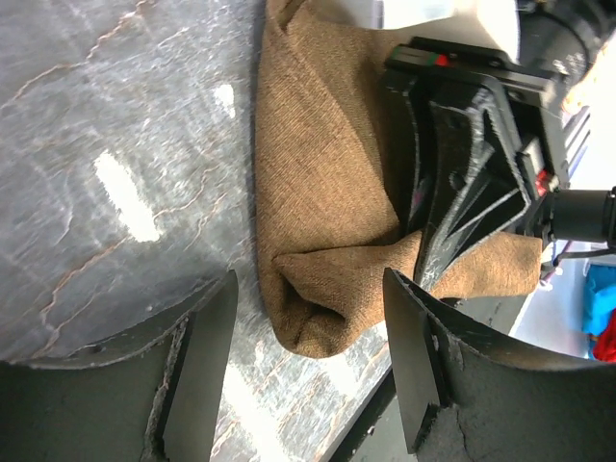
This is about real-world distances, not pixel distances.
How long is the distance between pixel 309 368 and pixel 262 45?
0.151 metres

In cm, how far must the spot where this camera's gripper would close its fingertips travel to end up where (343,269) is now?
2.3

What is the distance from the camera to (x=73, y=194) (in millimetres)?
112

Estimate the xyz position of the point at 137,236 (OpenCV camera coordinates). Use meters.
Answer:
(-0.059, 0.001, 0.126)

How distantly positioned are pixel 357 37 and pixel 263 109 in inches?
2.72

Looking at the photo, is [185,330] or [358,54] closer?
[185,330]

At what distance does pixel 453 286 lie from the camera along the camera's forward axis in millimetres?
252

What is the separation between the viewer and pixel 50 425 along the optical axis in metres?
0.048

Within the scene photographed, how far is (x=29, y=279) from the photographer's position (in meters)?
0.106

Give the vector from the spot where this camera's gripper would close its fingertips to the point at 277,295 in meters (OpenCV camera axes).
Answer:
(-0.014, 0.009, 0.015)

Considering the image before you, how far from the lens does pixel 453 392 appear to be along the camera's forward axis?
2.96 inches

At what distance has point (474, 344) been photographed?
3.03 inches

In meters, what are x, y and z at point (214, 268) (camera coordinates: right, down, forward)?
(-0.039, 0.014, 0.148)

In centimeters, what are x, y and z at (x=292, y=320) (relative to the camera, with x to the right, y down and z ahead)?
(-0.9, 3.9, 16.6)

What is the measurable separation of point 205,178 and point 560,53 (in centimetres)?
16.6

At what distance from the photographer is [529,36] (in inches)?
6.61

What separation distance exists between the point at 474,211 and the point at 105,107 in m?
0.174

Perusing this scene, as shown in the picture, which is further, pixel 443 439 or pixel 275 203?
pixel 275 203

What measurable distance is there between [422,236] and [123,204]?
0.483ft

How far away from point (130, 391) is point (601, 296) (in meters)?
0.850

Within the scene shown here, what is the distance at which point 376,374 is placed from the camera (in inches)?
9.42

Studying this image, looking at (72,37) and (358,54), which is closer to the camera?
(72,37)

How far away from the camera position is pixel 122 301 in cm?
12.5

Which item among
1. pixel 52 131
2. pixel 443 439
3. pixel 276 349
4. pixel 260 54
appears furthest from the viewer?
pixel 276 349

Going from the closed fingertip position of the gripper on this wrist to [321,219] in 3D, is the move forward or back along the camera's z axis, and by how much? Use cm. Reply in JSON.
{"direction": "forward", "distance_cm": 2.2}

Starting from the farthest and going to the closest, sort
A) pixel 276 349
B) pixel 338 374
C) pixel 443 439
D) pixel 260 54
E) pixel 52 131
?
pixel 338 374 > pixel 276 349 > pixel 260 54 > pixel 52 131 > pixel 443 439

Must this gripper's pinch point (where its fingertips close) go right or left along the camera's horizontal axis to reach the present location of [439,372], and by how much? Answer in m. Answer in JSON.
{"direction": "right", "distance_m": 0.030}
